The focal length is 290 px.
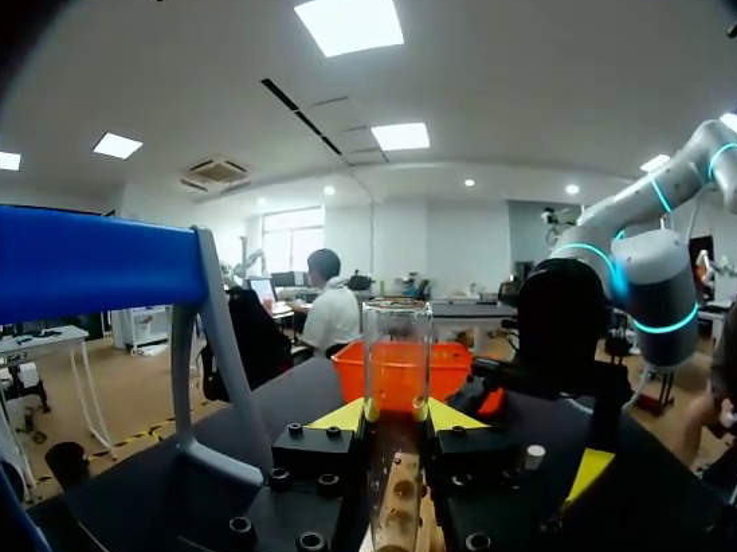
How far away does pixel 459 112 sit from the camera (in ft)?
7.901

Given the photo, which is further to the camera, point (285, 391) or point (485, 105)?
point (485, 105)

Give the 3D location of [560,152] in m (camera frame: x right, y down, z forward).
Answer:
(2.395, -1.647, 2.797)

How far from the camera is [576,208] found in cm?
445.8

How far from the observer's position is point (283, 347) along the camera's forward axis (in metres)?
1.221

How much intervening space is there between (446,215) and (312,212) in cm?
265.1

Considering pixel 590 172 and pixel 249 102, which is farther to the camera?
pixel 590 172

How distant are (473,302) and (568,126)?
2.233 meters

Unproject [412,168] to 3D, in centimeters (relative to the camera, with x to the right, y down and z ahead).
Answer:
(60.2, -153.2, 381.8)

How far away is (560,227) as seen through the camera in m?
1.929

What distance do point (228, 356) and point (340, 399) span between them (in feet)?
1.005

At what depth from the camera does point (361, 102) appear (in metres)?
2.352

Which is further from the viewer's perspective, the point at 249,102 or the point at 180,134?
the point at 180,134

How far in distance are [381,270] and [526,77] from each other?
4123 mm

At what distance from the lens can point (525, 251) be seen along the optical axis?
476.6 cm

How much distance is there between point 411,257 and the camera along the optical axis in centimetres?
521.6

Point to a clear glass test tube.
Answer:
[396, 363]

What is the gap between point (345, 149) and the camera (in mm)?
3398
